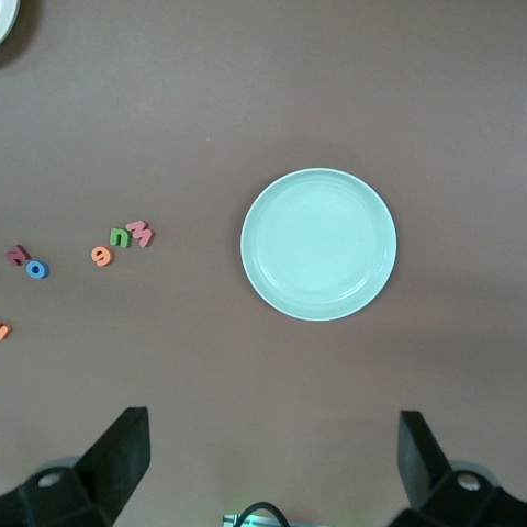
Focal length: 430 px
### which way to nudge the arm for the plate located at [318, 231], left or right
Looks like right.

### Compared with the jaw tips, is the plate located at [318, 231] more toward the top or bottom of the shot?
The plate located at [318, 231] is nearer the top of the shot than the jaw tips.

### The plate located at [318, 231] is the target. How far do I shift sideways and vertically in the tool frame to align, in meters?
Move the gripper 0.032 meters to the right and 0.058 meters up.

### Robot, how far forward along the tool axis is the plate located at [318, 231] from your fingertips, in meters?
Roughly 0.402 meters.

